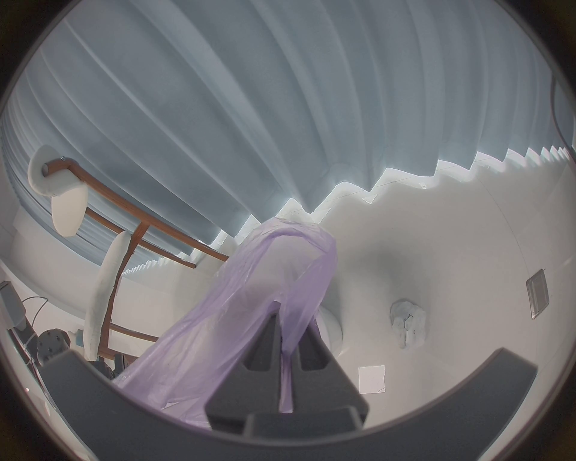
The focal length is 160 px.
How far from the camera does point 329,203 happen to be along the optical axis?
21.55 inches

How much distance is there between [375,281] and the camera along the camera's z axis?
0.363 meters

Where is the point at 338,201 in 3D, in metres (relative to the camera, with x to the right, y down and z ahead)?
(0.183, -0.107, 0.534)

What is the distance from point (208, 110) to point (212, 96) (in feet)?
0.126

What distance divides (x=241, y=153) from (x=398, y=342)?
25.68 inches

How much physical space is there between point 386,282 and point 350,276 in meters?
0.098

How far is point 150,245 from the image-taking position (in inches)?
23.40

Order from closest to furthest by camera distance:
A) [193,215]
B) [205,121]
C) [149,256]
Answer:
[205,121], [193,215], [149,256]

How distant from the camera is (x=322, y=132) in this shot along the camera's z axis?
1.228 feet

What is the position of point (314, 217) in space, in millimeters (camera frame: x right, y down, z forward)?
(96, -50, 548)

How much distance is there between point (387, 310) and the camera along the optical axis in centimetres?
31.7

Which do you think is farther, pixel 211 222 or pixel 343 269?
pixel 211 222

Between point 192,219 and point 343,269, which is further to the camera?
point 192,219

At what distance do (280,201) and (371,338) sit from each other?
1.738 feet

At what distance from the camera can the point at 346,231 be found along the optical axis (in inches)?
18.44

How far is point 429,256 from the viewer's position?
12.54 inches

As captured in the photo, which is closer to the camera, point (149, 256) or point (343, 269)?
point (343, 269)

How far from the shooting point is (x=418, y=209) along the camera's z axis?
1.275ft

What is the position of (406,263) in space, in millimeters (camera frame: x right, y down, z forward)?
(317, 84, 344)

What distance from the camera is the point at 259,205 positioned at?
22.38 inches

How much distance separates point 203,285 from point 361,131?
822 mm

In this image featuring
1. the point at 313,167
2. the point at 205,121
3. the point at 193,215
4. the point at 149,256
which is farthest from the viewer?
the point at 149,256

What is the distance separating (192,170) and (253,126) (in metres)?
0.261
